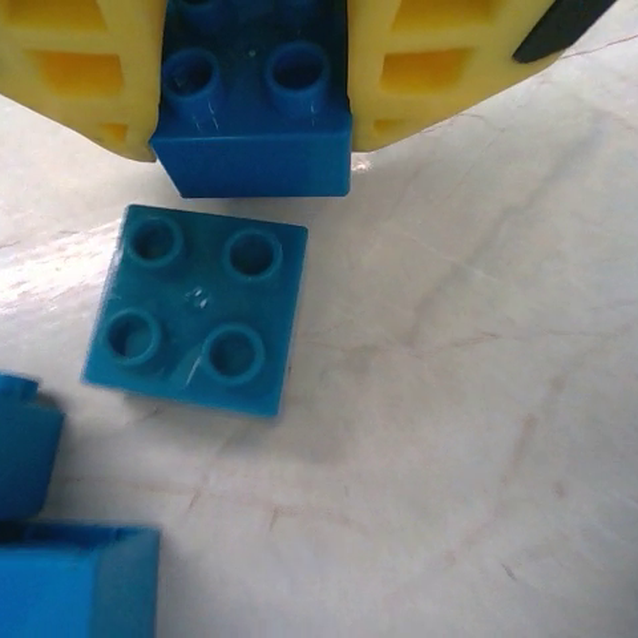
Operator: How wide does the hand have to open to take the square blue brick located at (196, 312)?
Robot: 31 mm
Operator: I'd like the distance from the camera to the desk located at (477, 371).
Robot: 97 mm
